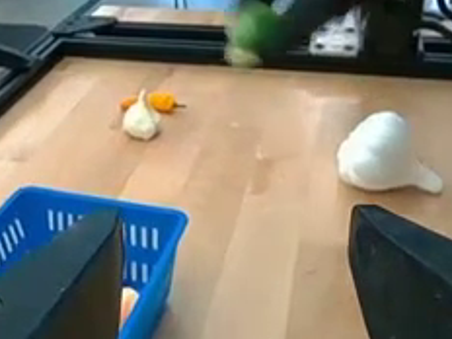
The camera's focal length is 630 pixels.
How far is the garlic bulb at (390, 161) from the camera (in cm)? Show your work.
Physical size ≈ 5.5 cm
Endpoints: (389, 189), (393, 113)
Size in pixels = √((393 - 389)² + (189 - 113)²) = 76 px
Depth = focal length · physical size / size in pixels = 630 · 5.5 / 76 = 45.6 cm
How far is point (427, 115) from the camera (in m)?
0.571
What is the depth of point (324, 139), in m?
0.545
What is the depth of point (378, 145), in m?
0.449
